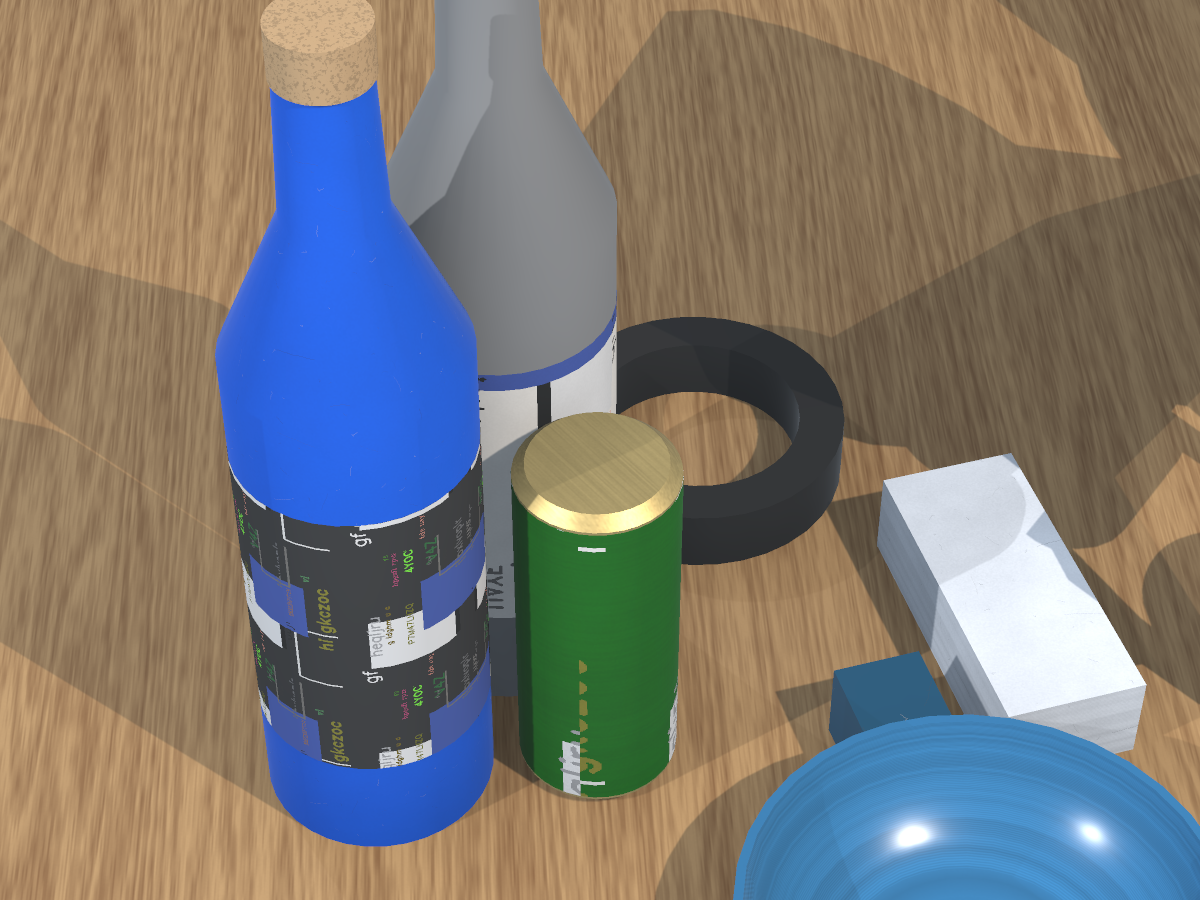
How far off is the spot at pixel x=1178, y=332 from whoever took this picture?
Answer: Depth: 108.5 centimetres.
What's the camera depth reading for the bottle at pixel x=355, y=466?
Answer: It's 78.1 centimetres away.
depth of the spot at pixel x=510, y=113
Answer: Somewhere near 80.2 centimetres.
Is the spot at pixel x=189, y=257 located more distant from the camera compared to the can at pixel x=597, y=602?
Answer: Yes.
